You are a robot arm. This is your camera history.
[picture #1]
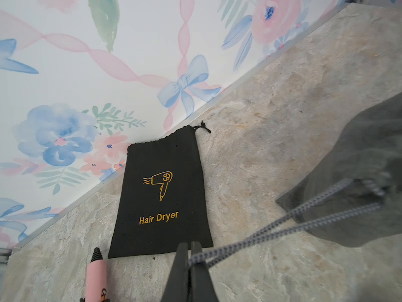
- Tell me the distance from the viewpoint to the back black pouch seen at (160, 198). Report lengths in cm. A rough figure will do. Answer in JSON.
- {"answer_cm": 35}
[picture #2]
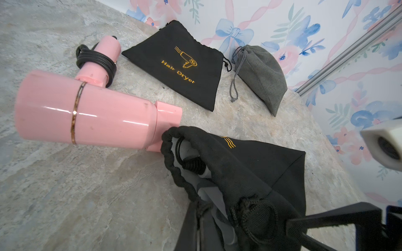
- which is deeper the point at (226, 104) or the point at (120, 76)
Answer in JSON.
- {"answer": "point at (226, 104)"}
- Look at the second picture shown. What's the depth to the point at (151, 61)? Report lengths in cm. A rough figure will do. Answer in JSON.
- {"answer_cm": 31}
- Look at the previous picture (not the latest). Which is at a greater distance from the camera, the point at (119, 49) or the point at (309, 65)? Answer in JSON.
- {"answer": "point at (309, 65)"}
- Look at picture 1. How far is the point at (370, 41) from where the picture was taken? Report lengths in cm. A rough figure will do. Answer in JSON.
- {"answer_cm": 38}
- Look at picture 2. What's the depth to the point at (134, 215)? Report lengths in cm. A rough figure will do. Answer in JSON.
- {"answer_cm": 17}
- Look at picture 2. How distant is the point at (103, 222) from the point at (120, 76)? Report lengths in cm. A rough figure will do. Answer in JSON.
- {"answer_cm": 22}
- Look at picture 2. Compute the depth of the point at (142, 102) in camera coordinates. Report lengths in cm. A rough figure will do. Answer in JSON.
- {"answer_cm": 17}
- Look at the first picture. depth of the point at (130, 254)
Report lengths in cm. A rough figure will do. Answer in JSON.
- {"answer_cm": 31}
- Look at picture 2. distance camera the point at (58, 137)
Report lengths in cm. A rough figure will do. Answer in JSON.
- {"answer_cm": 13}
